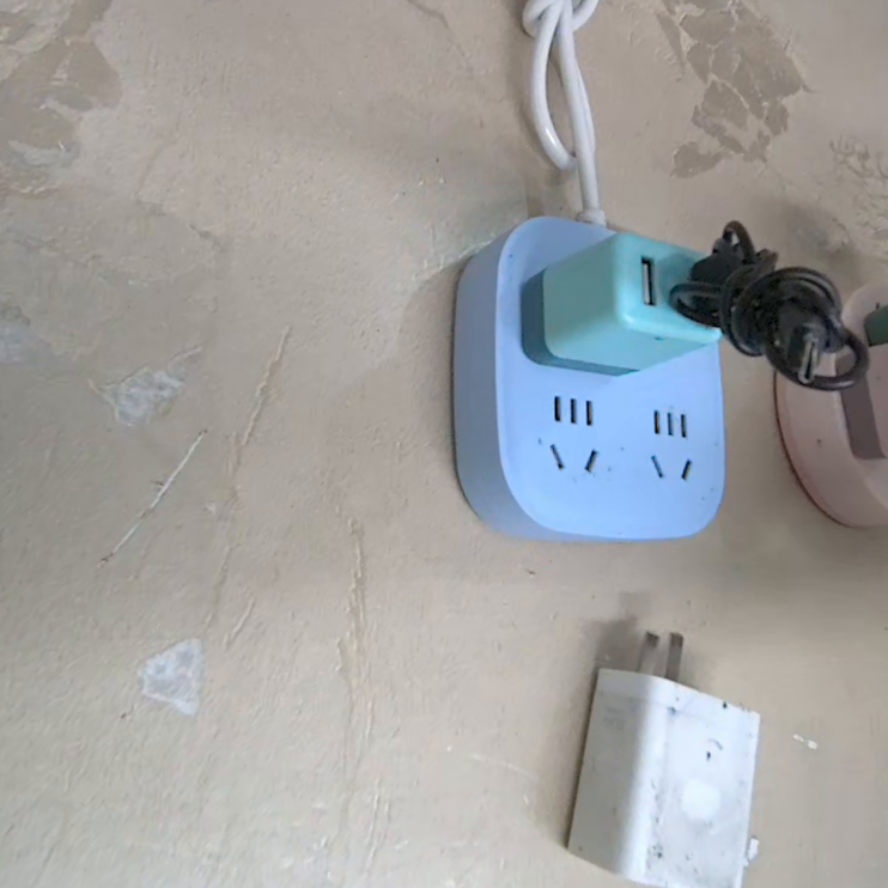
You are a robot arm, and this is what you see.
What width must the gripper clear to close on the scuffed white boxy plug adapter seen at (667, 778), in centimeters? 6
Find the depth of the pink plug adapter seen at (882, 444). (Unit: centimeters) 35
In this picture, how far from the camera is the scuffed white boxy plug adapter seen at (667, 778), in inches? 10
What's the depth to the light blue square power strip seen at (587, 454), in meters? 0.26
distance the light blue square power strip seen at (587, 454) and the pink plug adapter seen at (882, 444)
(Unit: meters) 0.17
